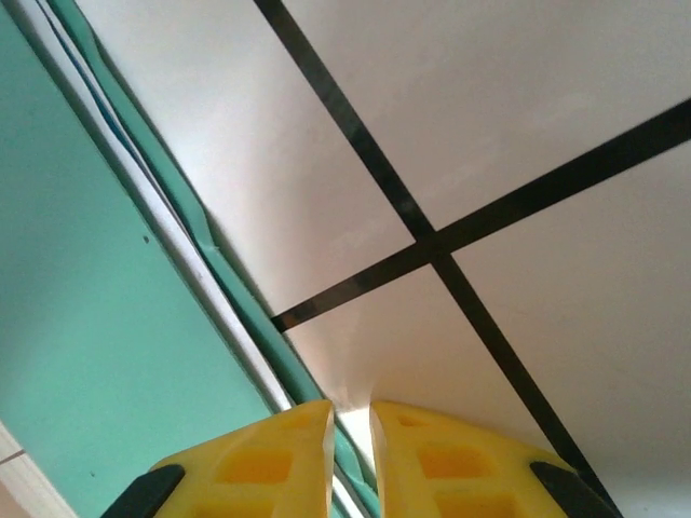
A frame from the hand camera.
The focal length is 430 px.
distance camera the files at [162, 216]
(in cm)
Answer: 9.4 cm
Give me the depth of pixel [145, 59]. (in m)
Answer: 0.079 m
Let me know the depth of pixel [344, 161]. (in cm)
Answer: 6.8 cm
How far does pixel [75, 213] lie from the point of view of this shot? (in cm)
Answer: 11.5 cm
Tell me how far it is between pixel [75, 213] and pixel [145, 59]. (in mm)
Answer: 56 mm
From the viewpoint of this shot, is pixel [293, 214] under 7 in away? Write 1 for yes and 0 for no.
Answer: 1
